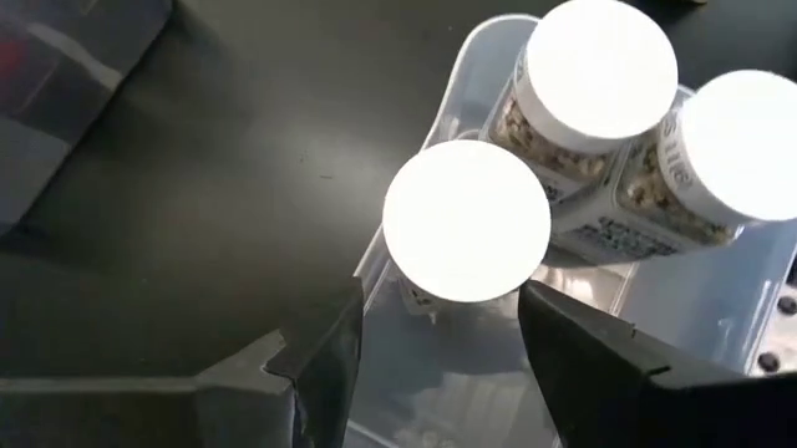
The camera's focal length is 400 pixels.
Say whether the arm needs to shift left or right to align with the silver-lidded spice jar at pixel [704, 176].
Answer: right
Along the approach axis only, how far from the fingertips to the lid at pixel [466, 213]? Answer in m. Digits only.
Answer: 0.005
To aim at the lid at pixel [466, 213], where should the TCP go, across and up or down? Answer in m.
Answer: right: 0.006; up: 0.021
